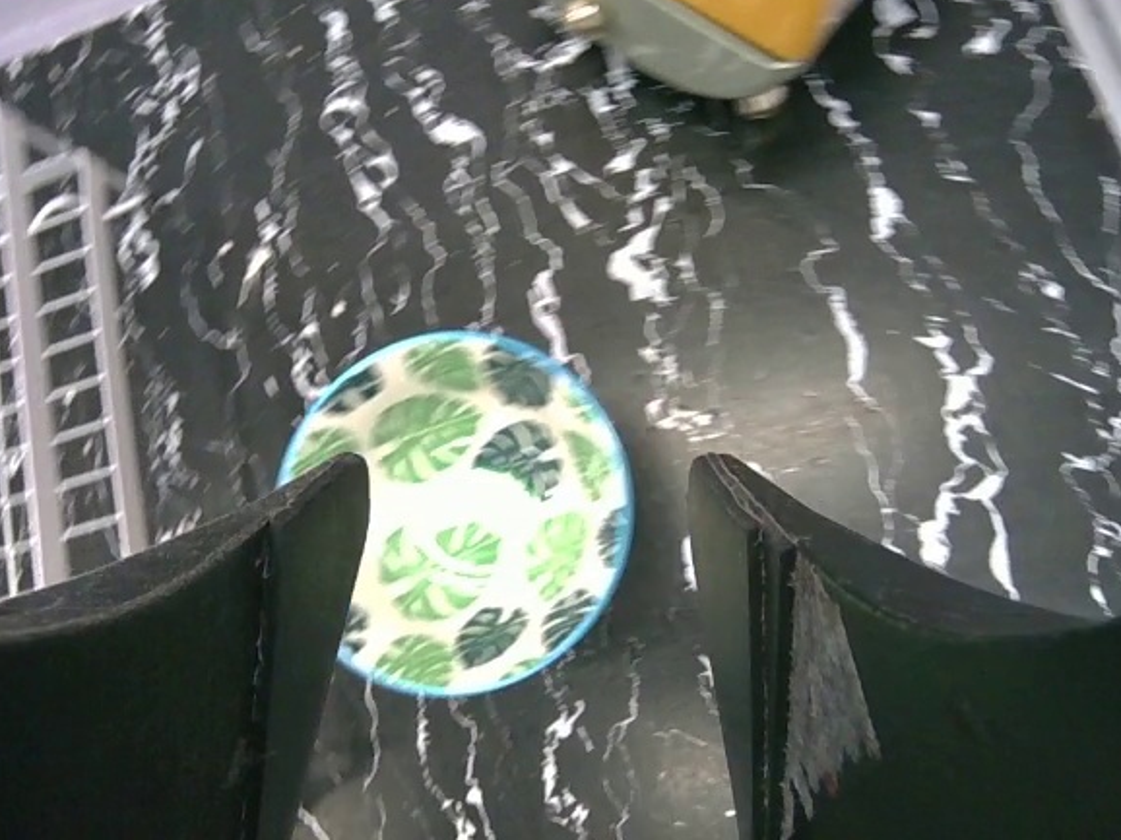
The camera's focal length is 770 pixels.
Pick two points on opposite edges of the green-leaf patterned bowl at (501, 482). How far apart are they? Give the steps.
Actual size: about 12.1 cm
Edges: (408, 339), (523, 675)
Size in pixels = sqrt((523 - 408)^2 + (675 - 339)^2) = 355 px
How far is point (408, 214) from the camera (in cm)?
43.8
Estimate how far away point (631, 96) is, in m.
0.419
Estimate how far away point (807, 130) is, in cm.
39.3
